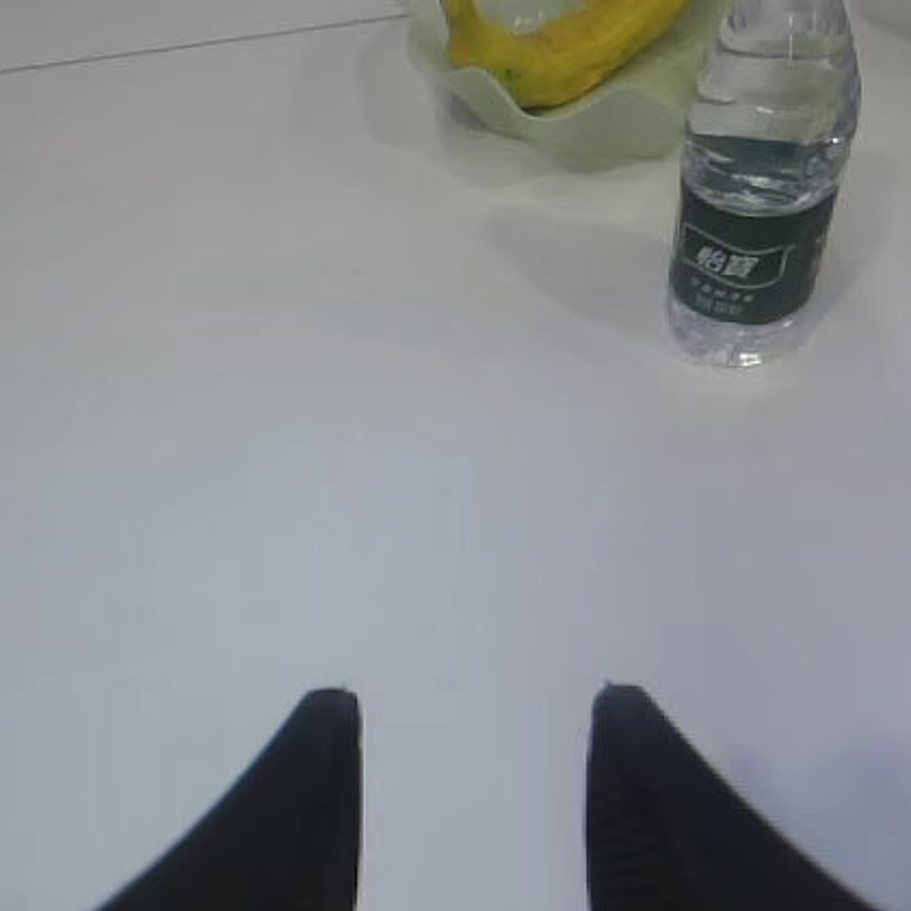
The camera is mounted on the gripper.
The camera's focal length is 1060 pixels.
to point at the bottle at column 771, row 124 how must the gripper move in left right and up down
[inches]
It needs 4.1 inches right and 2.3 inches up.
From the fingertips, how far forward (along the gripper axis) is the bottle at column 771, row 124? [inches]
11.4 inches.
